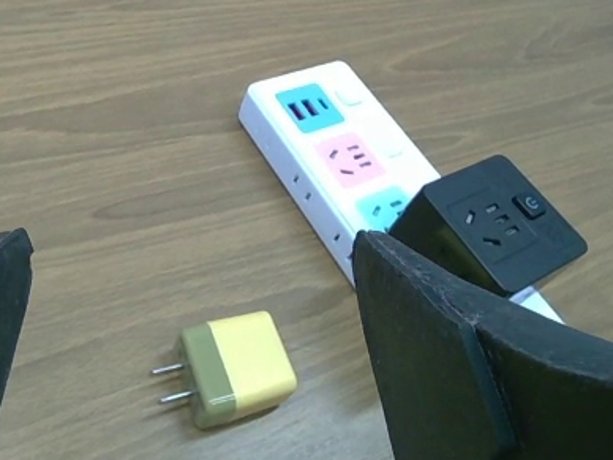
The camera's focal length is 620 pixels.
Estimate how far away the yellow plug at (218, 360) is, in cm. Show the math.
Physical size ~ 4.2 cm
Endpoints: (207, 323), (237, 418)
Apparent size = sqrt((237 - 207)**2 + (418 - 323)**2) = 100 px
Depth = focal length * physical size / apparent size = 620 * 4.2 / 100 = 26.0 cm
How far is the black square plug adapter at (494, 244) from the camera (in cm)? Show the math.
Physical size ~ 5.7 cm
Endpoints: (435, 181), (531, 283)
Apparent size = sqrt((531 - 435)**2 + (283 - 181)**2) = 140 px
Depth = focal length * physical size / apparent size = 620 * 5.7 / 140 = 25.2 cm
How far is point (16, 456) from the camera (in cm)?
25.4
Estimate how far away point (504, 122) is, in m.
0.45
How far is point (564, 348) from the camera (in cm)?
7.7
